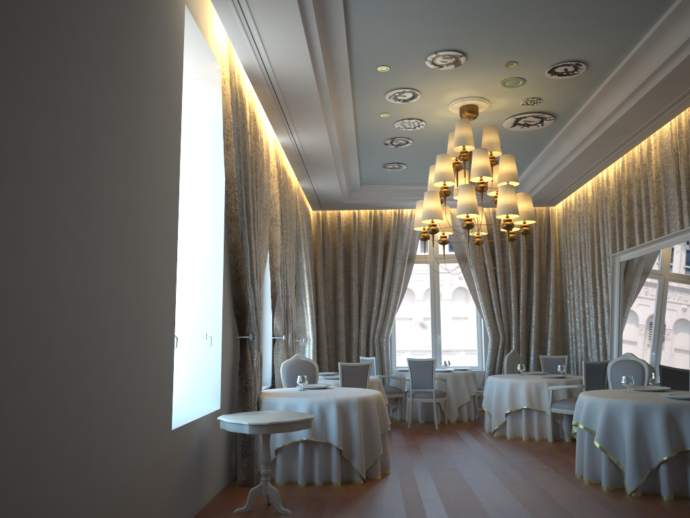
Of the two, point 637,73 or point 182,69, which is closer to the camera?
point 182,69

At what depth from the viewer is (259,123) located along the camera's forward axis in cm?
734

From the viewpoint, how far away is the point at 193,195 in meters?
5.96

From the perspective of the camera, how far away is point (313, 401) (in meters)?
5.93

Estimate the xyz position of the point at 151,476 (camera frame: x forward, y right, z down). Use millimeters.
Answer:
(3905, -1266, 1420)

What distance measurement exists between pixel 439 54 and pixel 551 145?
356cm

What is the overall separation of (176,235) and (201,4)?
2181 mm

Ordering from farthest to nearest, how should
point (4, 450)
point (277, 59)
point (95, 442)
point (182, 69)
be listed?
point (277, 59), point (182, 69), point (95, 442), point (4, 450)

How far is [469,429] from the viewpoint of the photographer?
30.8 ft

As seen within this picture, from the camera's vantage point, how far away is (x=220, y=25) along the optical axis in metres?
5.84

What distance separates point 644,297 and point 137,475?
6709 millimetres

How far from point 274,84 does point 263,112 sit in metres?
1.64

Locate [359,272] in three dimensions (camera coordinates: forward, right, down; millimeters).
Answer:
(12391, 300, 272)

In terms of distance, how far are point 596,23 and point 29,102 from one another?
502cm

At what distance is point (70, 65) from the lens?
2927 mm

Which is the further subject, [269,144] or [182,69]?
[269,144]

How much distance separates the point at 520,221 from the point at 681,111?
2.27 metres

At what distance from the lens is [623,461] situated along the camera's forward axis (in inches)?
219

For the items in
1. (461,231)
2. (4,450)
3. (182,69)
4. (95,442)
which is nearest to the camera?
(4,450)

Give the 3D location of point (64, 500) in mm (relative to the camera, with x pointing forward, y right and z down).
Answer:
(2815, -1322, 1138)

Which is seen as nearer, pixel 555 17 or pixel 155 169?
pixel 155 169

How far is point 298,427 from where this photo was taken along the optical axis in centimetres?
490

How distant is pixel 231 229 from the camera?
19.7 feet
